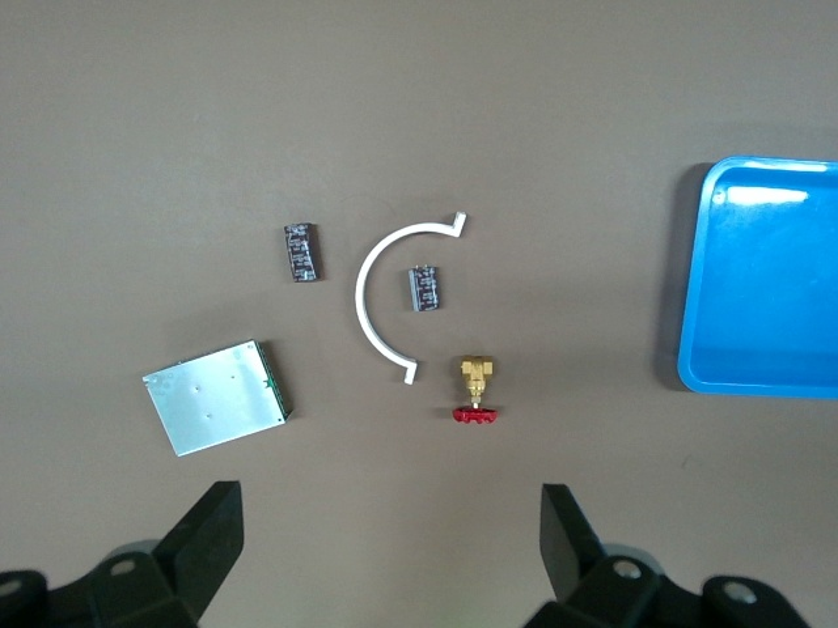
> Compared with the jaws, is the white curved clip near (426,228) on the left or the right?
Right, no doubt.
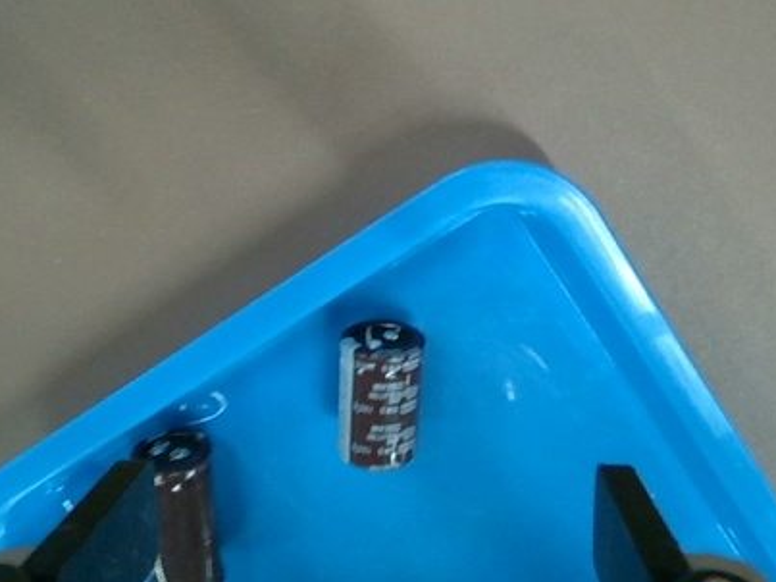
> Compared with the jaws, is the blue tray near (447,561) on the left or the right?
Right, no doubt.
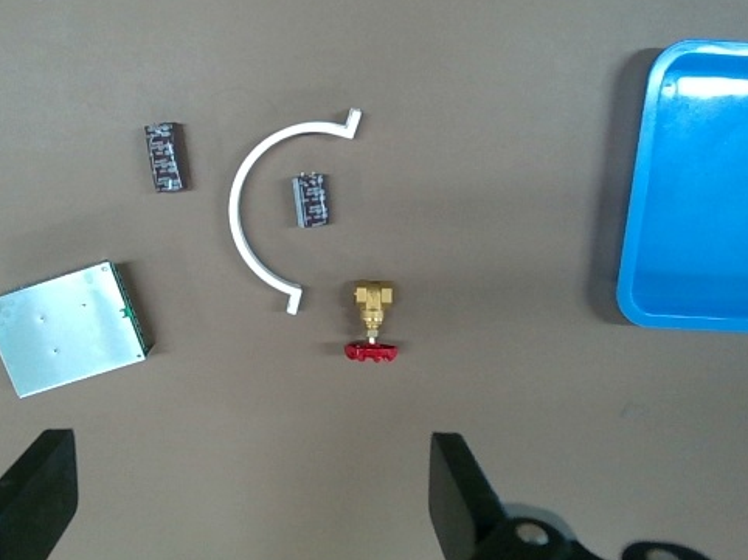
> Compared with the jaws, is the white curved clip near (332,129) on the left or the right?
Right, no doubt.
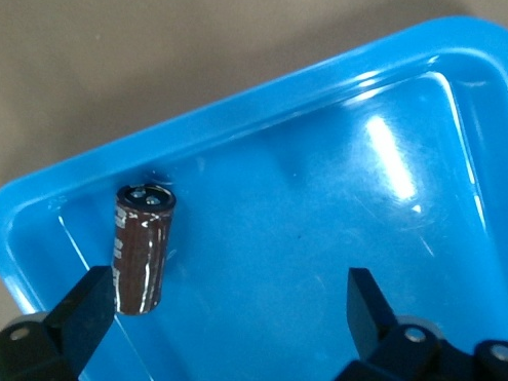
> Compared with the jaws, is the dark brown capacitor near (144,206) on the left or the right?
Left, no doubt.
